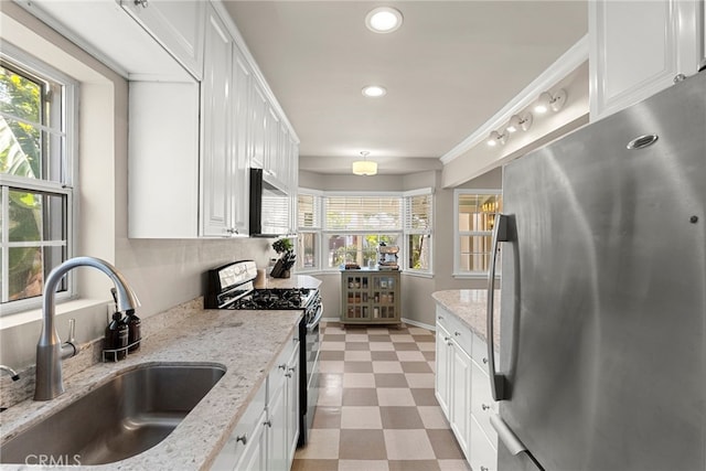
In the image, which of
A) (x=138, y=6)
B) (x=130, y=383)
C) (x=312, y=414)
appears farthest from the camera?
(x=312, y=414)

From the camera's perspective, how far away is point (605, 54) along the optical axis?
48.8 inches

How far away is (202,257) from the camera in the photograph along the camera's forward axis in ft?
7.55

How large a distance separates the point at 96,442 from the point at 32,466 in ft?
1.39

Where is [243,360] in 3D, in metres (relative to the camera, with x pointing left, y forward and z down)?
(0.42, 1.34, 0.48)

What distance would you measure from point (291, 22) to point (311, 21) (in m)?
0.11

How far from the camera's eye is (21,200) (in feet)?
3.93

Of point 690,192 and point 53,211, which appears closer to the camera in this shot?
point 690,192

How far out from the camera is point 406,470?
211 centimetres

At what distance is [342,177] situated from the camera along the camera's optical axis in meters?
5.69

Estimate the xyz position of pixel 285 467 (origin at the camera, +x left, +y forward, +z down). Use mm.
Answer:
(348, 1794, 1188)

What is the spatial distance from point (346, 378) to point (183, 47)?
9.97 ft

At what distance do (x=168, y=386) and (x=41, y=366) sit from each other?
0.40 m

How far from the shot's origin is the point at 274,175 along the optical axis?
109 inches

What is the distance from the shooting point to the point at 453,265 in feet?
17.3

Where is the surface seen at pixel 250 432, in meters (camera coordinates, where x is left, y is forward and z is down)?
(0.34, 1.18, 0.67)

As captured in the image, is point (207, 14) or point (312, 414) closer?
point (207, 14)

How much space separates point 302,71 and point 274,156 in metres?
0.73

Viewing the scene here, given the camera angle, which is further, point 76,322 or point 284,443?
point 284,443

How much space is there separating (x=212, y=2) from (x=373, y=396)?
2991 millimetres

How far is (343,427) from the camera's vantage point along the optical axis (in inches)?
101

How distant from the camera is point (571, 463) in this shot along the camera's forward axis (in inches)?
32.2

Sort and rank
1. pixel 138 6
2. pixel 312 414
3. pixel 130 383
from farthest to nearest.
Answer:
pixel 312 414 > pixel 130 383 > pixel 138 6
